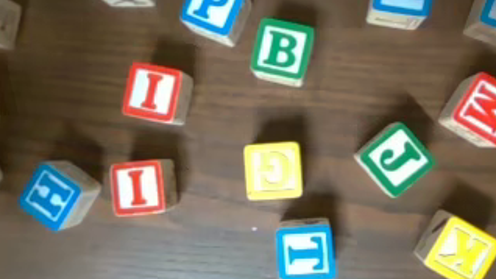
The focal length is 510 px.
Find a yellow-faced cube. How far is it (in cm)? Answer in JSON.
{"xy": [273, 161], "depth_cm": 27.7}
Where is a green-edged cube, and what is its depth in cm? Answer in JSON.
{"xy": [283, 45], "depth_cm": 27.7}
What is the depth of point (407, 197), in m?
0.298
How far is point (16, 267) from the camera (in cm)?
32.6
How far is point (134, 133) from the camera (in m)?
0.318
